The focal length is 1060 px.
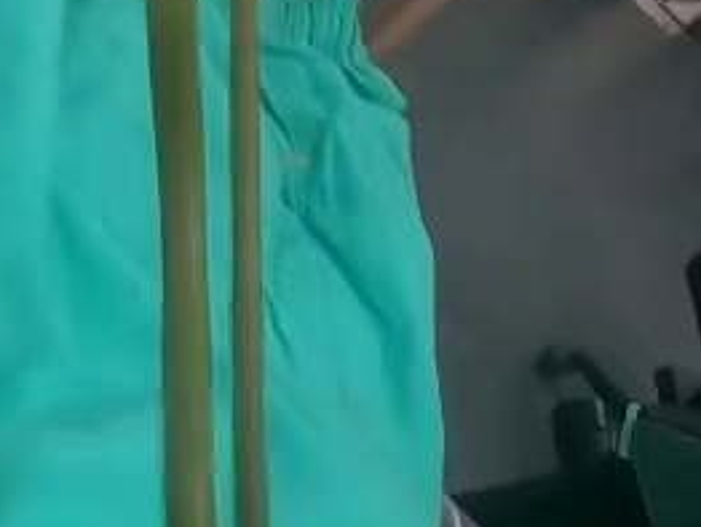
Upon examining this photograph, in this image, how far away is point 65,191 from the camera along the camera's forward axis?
0.766 feet

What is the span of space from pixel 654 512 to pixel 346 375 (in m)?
0.170

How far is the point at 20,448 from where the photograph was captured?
0.618 ft

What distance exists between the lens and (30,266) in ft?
0.704

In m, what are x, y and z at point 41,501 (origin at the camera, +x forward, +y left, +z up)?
(0.185, 0.056, -0.043)

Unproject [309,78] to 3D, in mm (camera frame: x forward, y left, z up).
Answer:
(317, 13, 54)

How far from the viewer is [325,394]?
0.864ft

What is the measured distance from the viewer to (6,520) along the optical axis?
0.581 ft

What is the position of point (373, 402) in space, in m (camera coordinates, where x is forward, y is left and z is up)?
(0.276, -0.005, -0.036)

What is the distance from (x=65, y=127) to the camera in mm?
243

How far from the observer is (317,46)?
1.068ft

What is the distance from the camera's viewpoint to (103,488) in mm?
198

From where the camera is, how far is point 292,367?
25.9 cm
